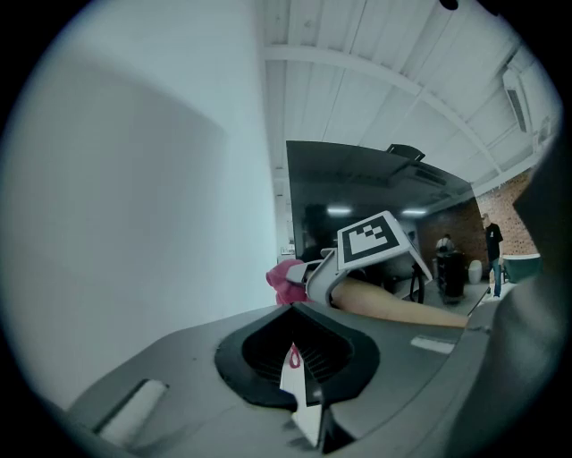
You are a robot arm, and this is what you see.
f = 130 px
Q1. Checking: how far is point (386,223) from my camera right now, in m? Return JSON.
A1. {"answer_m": 0.120}

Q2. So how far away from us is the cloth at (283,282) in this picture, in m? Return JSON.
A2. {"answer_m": 0.226}

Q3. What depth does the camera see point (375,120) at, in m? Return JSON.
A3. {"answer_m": 1.232}

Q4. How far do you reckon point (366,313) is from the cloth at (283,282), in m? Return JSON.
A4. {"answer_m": 0.154}

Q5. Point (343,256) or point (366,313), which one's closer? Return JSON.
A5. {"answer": "point (366,313)"}

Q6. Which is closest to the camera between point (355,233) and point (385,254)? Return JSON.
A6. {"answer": "point (385,254)"}

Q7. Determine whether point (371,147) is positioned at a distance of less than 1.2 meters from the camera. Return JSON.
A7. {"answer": false}

